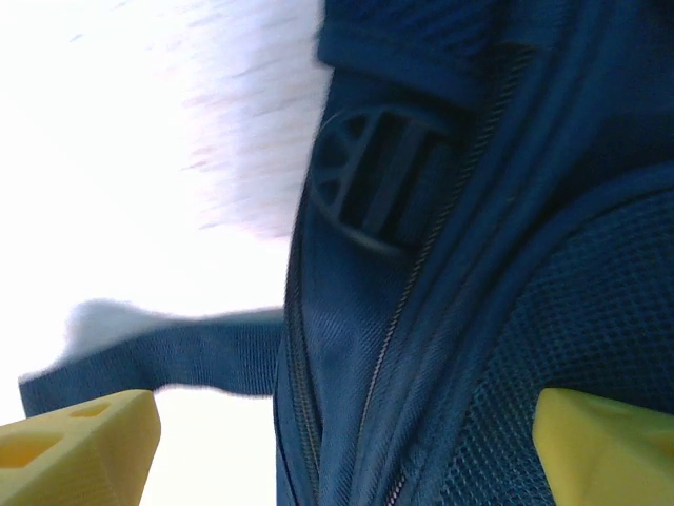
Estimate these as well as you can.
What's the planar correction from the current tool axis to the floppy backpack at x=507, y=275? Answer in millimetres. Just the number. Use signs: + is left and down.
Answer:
(-34, -30)
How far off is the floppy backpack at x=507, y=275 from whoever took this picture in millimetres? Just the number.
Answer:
88
